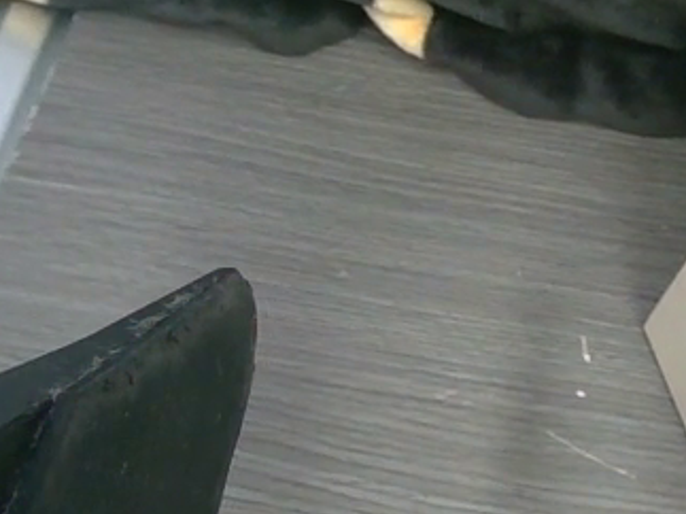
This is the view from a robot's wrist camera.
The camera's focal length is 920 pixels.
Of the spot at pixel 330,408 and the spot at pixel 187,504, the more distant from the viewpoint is the spot at pixel 330,408.
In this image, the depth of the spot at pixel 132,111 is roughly 16.1 inches.
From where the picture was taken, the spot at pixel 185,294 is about 5.4 inches away.
